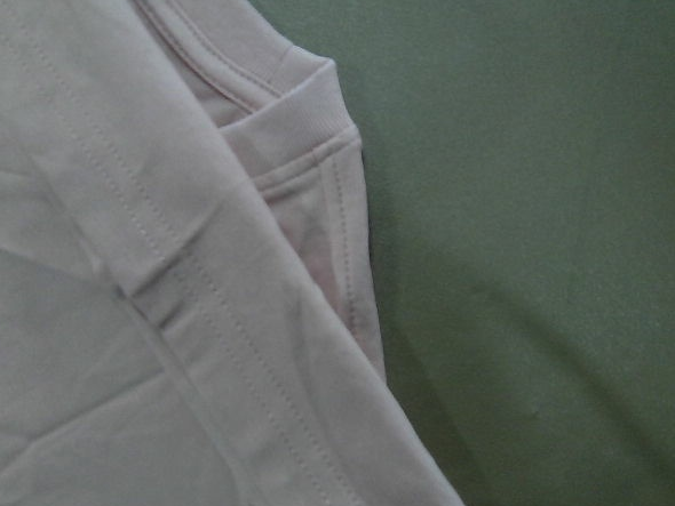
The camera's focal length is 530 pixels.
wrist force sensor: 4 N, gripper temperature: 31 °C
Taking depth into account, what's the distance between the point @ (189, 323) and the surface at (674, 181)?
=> 138 mm
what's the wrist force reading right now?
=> 4 N
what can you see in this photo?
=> a pale pink garment, a green surface
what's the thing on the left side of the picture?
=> a pale pinkish garment
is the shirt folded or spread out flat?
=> folded
